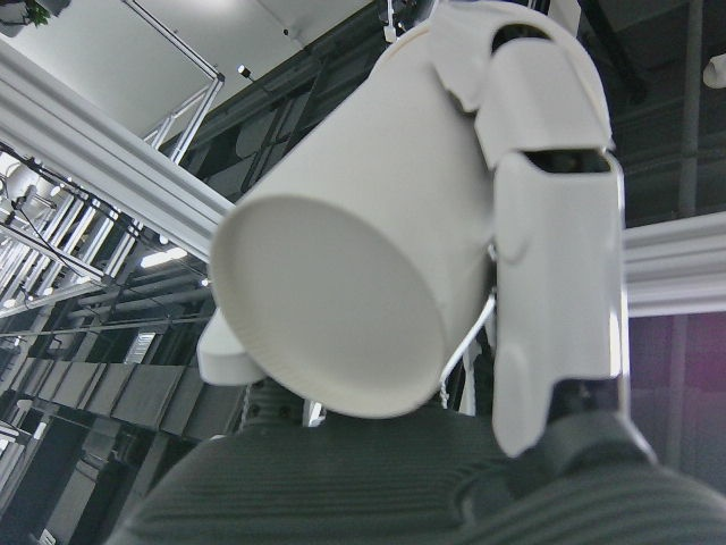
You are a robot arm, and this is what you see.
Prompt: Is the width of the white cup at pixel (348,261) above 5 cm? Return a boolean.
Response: true

